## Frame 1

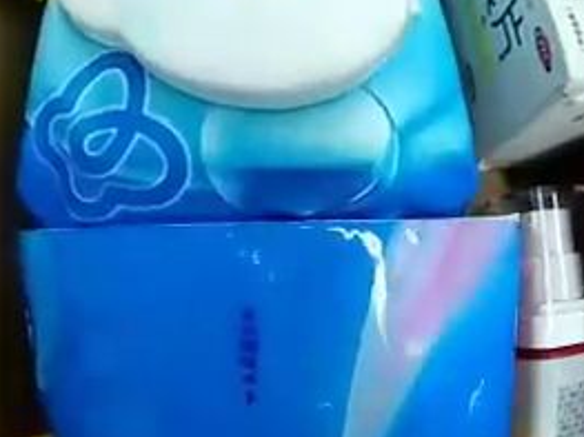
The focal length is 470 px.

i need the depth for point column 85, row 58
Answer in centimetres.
8.5 centimeters
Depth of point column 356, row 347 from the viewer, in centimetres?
7.0 centimeters
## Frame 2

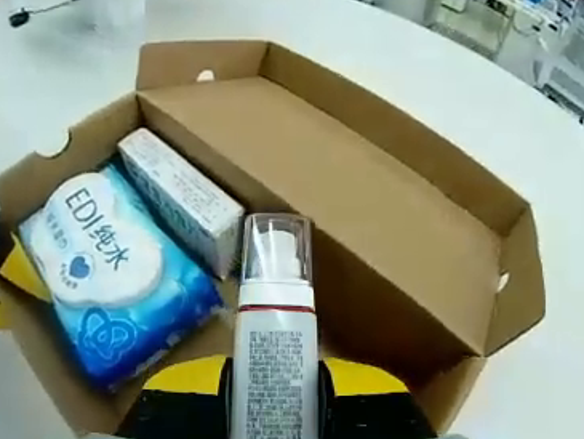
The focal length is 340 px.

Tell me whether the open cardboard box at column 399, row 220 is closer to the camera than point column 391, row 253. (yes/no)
no
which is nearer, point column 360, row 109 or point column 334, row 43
point column 360, row 109
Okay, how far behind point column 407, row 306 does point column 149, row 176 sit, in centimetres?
5.3 centimeters
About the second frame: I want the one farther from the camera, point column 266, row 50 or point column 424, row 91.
point column 424, row 91
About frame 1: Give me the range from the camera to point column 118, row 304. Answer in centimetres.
7.3 centimeters
